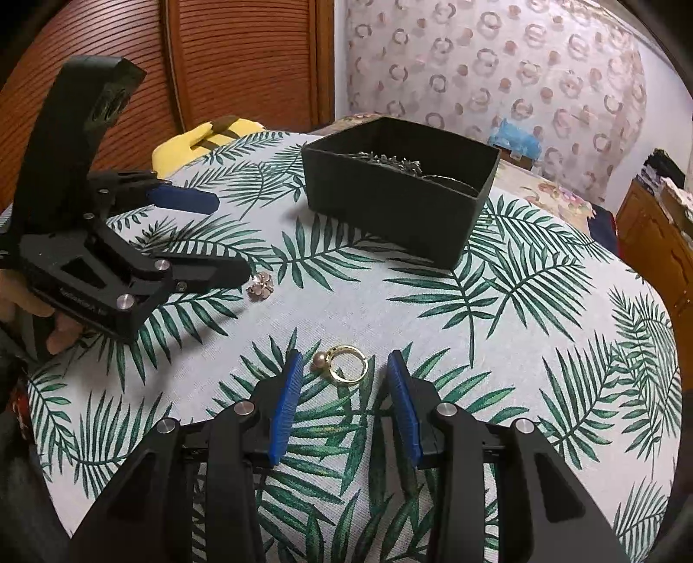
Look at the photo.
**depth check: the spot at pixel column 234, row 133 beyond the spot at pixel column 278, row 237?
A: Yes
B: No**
A

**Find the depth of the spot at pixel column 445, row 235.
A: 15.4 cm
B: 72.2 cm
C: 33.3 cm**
A

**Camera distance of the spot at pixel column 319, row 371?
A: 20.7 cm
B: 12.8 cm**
B

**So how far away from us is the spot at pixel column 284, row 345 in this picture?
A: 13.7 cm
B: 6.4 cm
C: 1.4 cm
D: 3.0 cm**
A

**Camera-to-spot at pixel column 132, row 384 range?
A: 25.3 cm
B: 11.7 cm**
B

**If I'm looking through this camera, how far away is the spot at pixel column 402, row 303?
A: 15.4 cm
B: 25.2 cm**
A

